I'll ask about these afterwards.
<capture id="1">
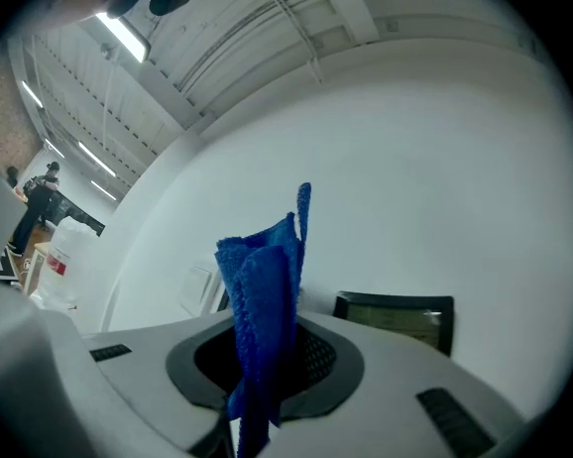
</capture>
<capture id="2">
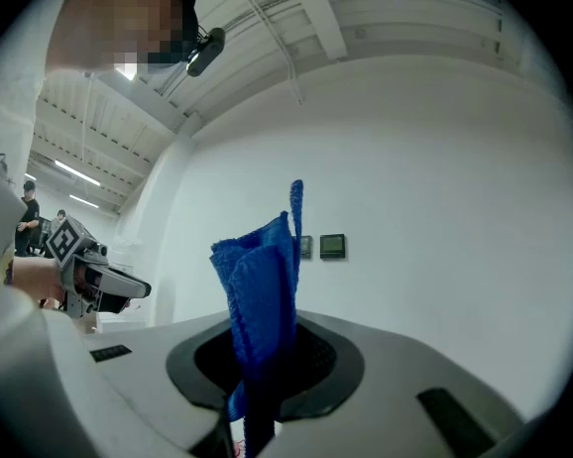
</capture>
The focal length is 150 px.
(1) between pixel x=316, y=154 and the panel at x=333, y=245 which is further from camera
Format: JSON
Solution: {"result": "pixel x=316, y=154"}
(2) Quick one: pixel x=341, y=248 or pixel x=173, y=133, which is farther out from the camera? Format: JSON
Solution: {"result": "pixel x=173, y=133"}
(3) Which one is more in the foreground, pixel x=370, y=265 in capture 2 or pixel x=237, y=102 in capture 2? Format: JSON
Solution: {"result": "pixel x=370, y=265 in capture 2"}
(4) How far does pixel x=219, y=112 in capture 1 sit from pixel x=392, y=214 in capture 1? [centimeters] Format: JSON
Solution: {"result_cm": 207.5}
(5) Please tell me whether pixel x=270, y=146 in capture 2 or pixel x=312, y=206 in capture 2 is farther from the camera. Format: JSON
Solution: {"result": "pixel x=270, y=146 in capture 2"}
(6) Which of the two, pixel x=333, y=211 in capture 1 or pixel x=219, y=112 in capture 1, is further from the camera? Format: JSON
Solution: {"result": "pixel x=219, y=112 in capture 1"}
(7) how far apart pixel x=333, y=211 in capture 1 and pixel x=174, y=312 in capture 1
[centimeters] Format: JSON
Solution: {"result_cm": 29.2}
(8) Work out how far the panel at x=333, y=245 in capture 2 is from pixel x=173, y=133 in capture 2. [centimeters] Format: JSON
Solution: {"result_cm": 208.6}
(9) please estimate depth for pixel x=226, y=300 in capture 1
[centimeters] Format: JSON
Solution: {"result_cm": 14.3}
